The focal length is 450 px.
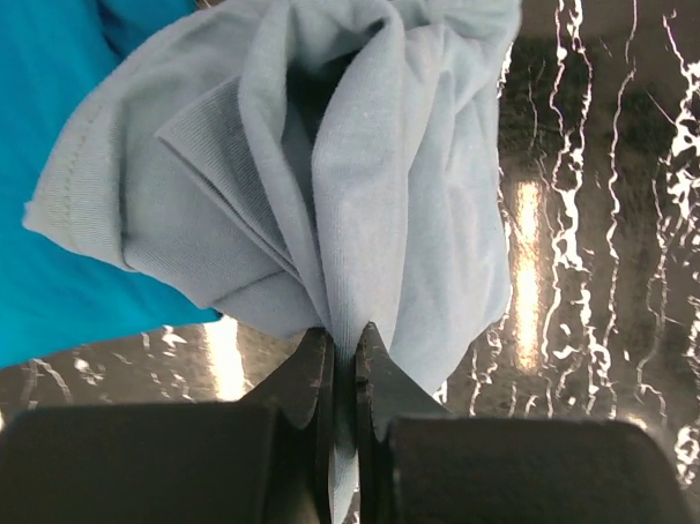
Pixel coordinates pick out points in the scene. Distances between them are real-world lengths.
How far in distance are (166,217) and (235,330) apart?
6.72 inches

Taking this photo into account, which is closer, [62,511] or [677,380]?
[62,511]

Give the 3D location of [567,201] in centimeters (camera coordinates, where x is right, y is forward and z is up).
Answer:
(15.7, 32.3, 4.4)

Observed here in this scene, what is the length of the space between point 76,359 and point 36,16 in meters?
0.19

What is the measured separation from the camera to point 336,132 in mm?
109

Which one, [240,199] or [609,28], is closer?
[240,199]

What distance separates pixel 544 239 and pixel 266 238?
25.9 cm

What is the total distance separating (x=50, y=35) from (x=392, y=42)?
0.17 meters

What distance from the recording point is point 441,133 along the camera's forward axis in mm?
173

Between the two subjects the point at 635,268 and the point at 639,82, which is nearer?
the point at 639,82

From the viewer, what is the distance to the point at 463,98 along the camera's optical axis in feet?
0.62

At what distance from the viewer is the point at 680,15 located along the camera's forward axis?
307 millimetres

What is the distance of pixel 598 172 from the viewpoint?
32.3cm

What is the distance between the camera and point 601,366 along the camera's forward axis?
14.47 inches

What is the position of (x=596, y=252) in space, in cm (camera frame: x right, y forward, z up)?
(18.8, 33.9, 0.7)

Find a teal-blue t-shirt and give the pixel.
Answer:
(52, 128)

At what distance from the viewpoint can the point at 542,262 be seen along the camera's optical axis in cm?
33.1

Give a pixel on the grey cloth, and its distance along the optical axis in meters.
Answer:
(364, 163), 0.113 meters

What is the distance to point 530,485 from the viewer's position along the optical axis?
31 mm
